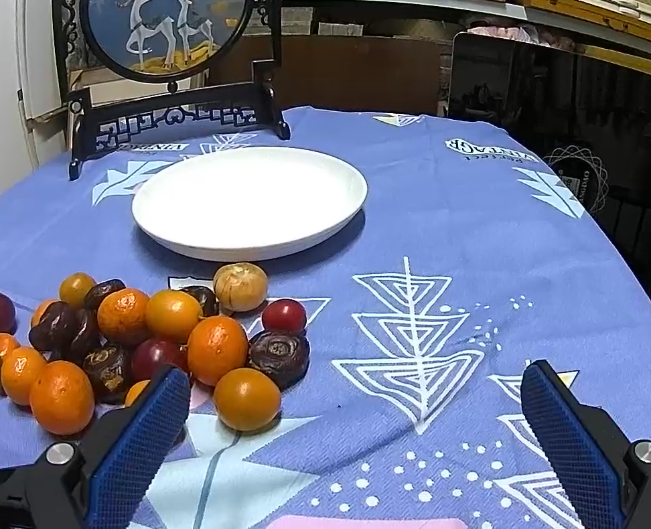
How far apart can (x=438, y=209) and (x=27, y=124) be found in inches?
64.79

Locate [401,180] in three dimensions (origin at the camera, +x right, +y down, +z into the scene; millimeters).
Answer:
(101, -113, 540)

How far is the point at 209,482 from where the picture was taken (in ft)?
0.598

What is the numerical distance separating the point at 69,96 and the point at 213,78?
0.891 m

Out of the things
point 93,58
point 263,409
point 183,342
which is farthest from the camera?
point 93,58

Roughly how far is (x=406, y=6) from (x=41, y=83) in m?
1.486

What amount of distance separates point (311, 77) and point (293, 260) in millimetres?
1167

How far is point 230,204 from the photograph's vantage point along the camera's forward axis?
0.470 m

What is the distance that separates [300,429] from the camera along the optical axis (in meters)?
0.218

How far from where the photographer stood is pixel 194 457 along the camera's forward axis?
0.683ft

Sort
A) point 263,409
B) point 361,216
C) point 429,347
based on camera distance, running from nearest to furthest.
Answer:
point 263,409 < point 429,347 < point 361,216

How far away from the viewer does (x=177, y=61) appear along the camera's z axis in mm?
625

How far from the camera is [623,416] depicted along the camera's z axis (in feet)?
0.690

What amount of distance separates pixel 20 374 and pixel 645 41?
1840mm

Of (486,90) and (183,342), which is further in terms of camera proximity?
(486,90)

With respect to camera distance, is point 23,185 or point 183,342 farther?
point 23,185

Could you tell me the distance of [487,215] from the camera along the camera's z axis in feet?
1.477

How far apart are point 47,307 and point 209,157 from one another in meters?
0.325

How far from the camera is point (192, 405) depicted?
0.246 meters

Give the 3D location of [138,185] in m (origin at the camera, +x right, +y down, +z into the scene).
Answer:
(-0.269, -0.110, 0.539)

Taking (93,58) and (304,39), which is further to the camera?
(93,58)

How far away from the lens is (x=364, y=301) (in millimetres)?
335

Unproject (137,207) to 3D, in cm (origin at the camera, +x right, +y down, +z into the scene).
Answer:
(-19.8, -5.7, 39.9)
